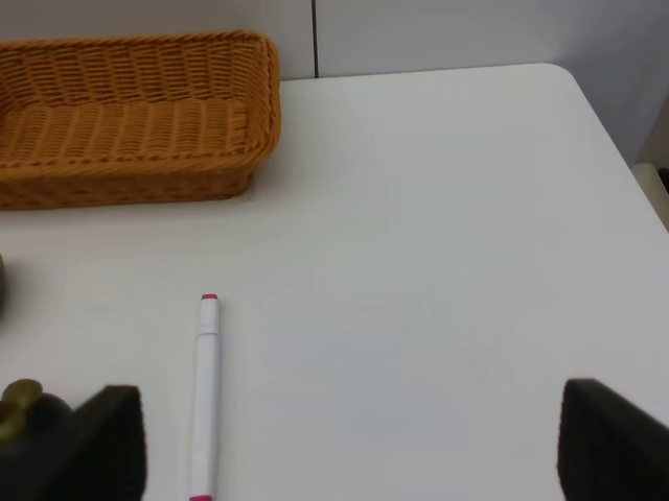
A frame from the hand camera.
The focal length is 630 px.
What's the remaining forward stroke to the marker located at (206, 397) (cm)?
about 24.2cm
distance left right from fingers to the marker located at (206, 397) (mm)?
left by 85mm
